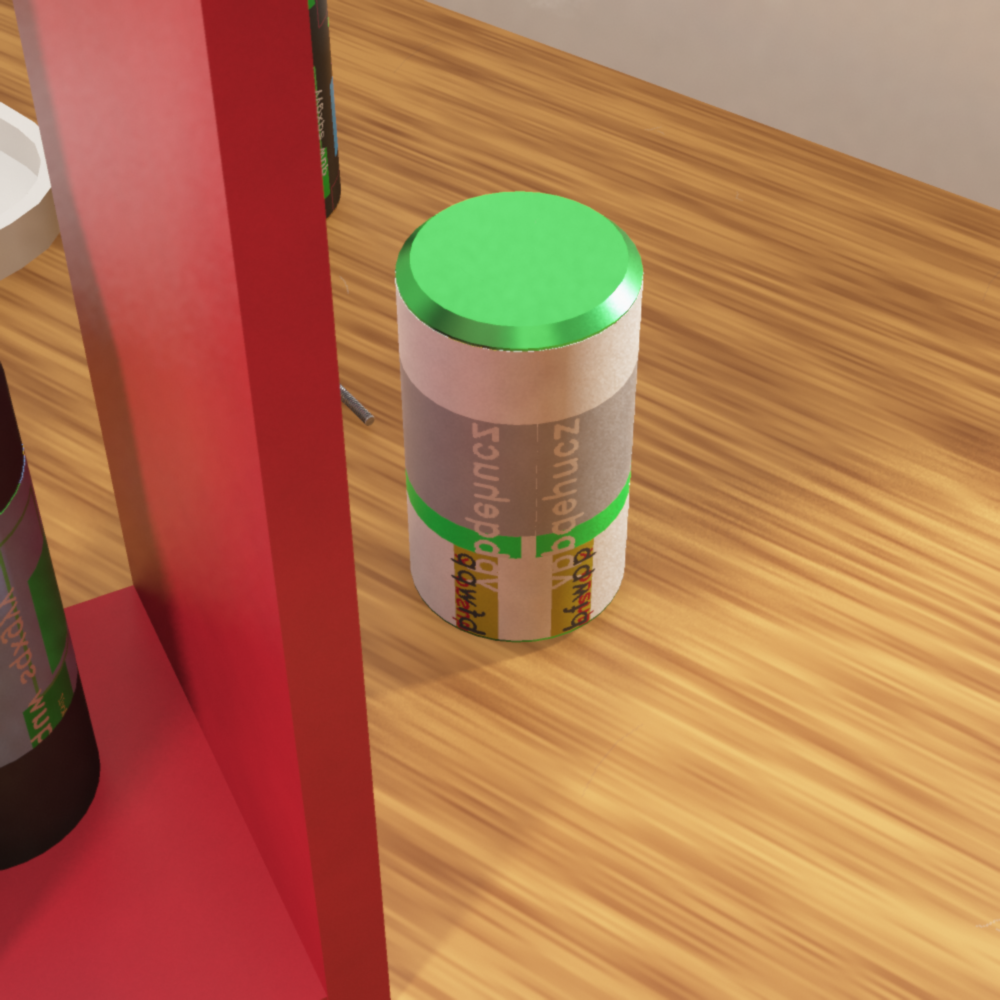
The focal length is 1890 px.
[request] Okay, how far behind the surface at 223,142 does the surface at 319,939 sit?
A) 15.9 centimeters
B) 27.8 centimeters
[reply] A)
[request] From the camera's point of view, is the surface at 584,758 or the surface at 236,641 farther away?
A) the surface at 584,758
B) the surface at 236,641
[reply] A)
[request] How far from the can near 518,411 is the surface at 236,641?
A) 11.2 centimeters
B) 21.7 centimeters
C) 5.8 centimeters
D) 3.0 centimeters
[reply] A)
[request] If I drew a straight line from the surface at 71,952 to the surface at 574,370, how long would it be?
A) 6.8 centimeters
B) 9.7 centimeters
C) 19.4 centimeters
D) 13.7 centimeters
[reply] C)
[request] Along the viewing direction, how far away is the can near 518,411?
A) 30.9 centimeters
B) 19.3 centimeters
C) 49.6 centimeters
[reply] C)
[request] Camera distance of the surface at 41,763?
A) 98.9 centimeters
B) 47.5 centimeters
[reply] B)
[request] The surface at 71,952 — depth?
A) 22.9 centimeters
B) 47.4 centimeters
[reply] B)
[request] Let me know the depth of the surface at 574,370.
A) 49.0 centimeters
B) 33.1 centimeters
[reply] A)
